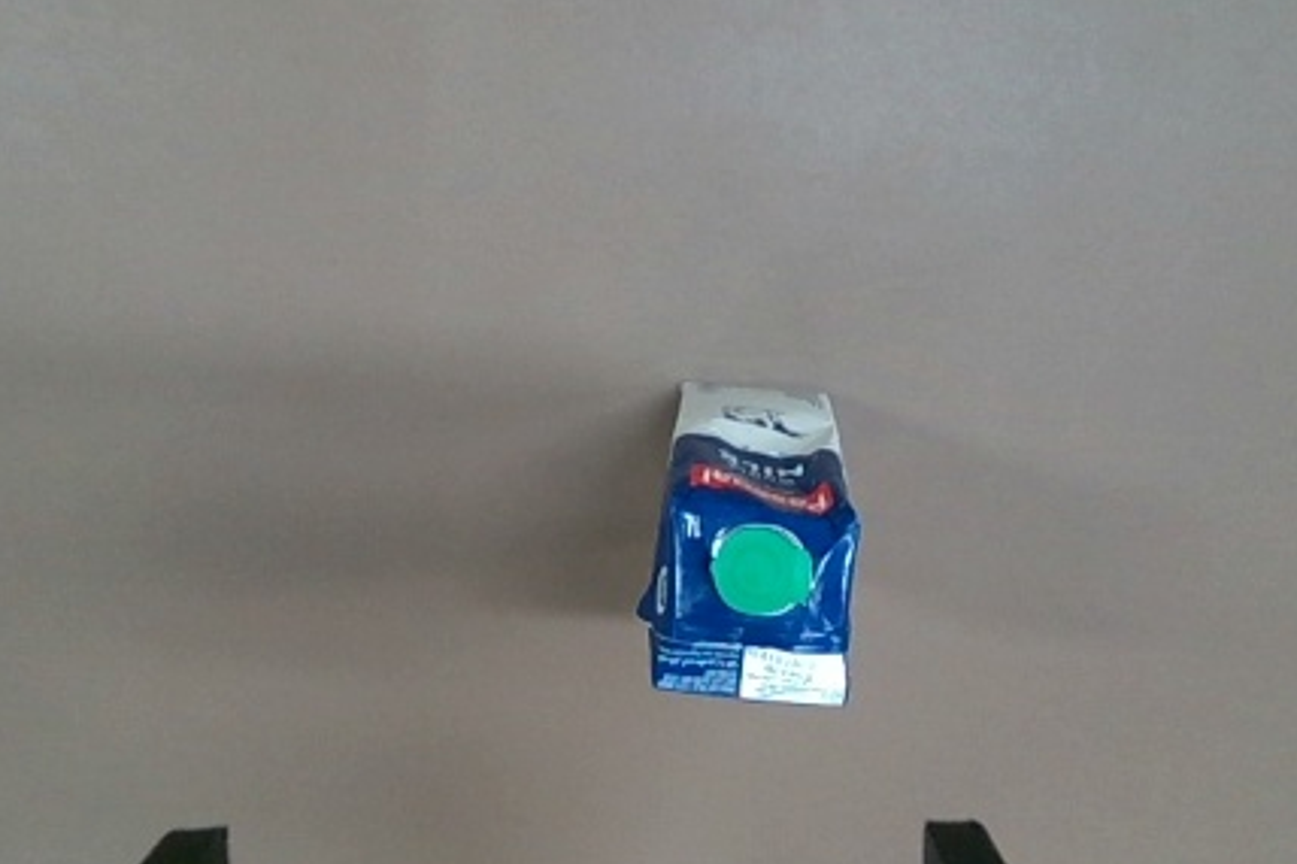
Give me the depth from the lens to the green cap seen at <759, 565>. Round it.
41 cm
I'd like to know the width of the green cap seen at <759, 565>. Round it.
3 cm
